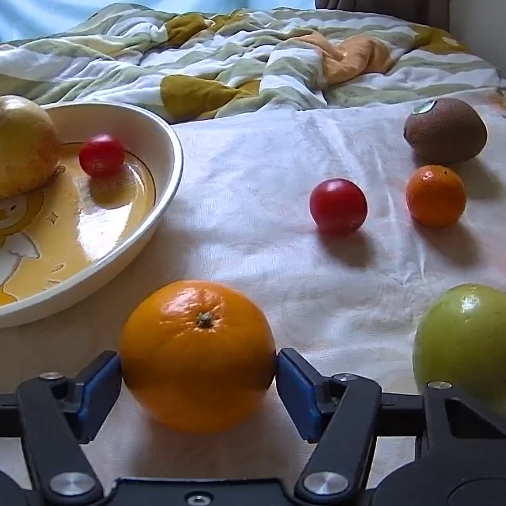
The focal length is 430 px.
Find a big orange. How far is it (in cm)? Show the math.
Pixel: (197, 349)
Opposite edges: (121, 356), (274, 356)
Size in pixels = 274 - 121 = 153 px
True size ≈ 5.1 cm
Distance from the camera = focal length × true size / size in pixels = 430 × 5.1 / 153 = 14.3 cm
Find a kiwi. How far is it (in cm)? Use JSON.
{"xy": [443, 130], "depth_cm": 24.3}
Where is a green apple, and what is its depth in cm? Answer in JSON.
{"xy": [475, 341], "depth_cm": 12.7}
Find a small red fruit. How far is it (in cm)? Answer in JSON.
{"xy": [337, 203], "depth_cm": 21.4}
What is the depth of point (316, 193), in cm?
22.0
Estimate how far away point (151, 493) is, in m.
0.061
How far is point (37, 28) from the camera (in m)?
1.289
